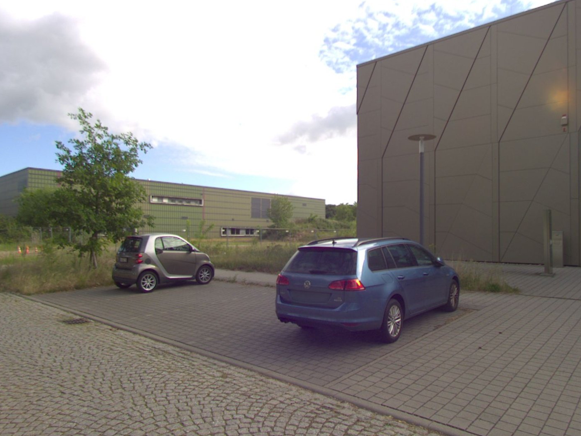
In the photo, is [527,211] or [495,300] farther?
[527,211]

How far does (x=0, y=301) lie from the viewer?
10023mm

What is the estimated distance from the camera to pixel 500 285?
10.1 metres

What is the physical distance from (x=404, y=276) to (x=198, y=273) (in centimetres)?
763

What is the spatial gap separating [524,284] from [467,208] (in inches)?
275

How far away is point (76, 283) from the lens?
39.5 ft

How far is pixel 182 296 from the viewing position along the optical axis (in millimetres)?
10558

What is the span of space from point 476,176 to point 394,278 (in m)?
13.6

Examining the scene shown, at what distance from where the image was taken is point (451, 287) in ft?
24.9

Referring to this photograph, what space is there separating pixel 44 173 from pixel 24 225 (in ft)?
52.2

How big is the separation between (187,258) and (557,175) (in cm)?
1385

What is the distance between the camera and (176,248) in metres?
13.1

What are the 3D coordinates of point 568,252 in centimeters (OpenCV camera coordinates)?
(1034, 126, 1526)

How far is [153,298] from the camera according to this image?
413 inches

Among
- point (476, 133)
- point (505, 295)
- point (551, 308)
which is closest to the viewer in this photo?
point (551, 308)

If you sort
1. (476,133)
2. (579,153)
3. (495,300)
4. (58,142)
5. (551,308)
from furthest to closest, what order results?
(476,133) > (579,153) > (58,142) > (495,300) > (551,308)

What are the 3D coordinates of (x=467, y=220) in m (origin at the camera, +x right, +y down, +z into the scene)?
(7.66, 0.13, 17.82)

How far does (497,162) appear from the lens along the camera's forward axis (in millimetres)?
17087

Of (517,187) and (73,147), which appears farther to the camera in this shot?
(517,187)

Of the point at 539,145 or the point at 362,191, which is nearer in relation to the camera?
the point at 539,145

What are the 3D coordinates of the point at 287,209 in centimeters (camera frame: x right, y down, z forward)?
(-56, -140, 7145)

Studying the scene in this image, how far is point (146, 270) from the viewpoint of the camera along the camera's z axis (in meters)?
11.3

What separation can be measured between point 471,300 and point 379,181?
12284 mm
